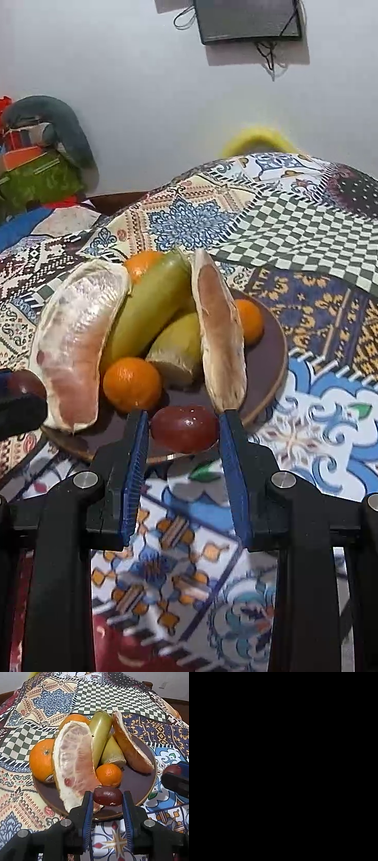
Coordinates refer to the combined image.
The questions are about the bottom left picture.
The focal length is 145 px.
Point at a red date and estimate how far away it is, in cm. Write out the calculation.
Location: (107, 795)
Endpoints: (107, 806), (108, 786)
Size in the image = √((108 − 107)² + (806 − 786)²) = 20 px
True size ≈ 1.7 cm
Depth = focal length × true size ÷ size in the image = 145 × 1.7 ÷ 20 = 12.3 cm
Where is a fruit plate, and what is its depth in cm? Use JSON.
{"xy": [139, 786], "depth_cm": 19.8}
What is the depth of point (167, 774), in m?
0.14
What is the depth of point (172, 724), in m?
0.39
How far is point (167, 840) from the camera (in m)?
0.06
